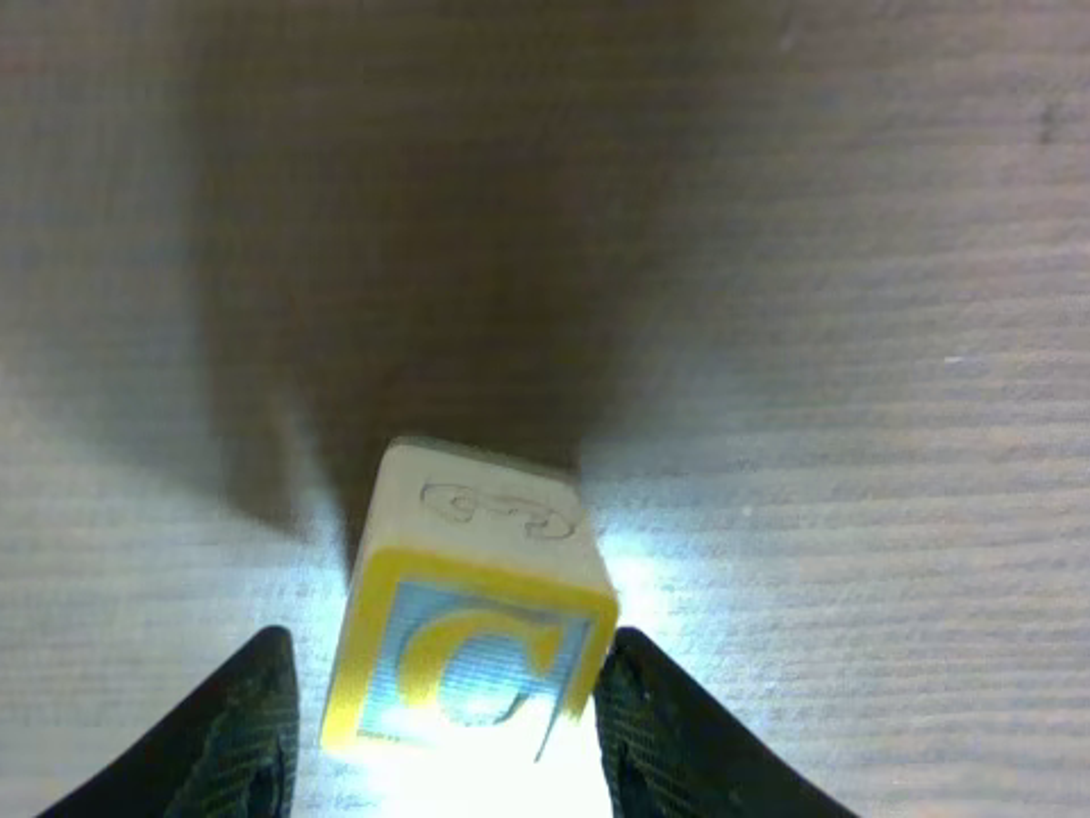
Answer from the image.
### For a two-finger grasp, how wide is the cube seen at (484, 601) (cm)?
3.0 cm.

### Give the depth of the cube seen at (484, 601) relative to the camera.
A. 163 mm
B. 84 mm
B.

